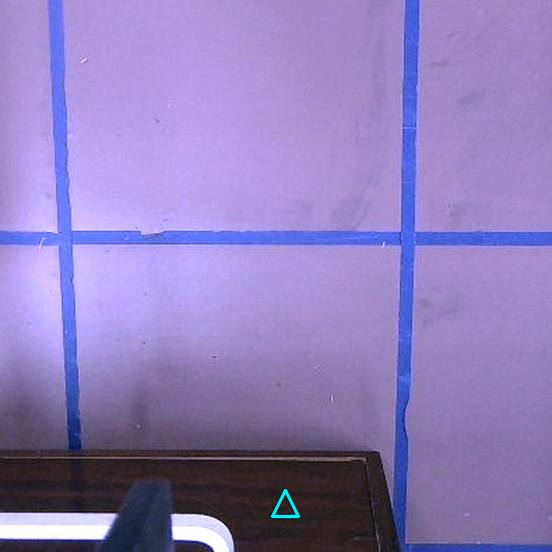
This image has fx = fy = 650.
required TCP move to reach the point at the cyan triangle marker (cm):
left: 3.2, down: 12.4, forward: 24.2
